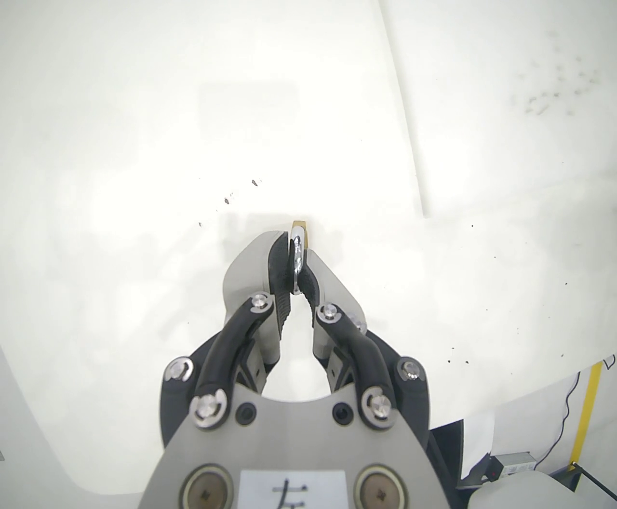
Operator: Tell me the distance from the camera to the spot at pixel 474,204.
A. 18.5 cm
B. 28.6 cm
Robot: A
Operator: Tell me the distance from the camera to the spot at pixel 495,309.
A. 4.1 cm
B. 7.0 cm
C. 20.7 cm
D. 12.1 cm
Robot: C
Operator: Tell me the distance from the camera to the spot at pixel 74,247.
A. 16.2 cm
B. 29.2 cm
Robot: A
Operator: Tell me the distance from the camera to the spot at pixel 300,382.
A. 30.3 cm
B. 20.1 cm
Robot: B
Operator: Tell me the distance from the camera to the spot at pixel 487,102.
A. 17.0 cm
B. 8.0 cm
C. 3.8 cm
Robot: A
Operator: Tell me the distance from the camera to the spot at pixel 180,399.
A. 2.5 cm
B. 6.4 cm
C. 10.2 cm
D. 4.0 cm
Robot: B
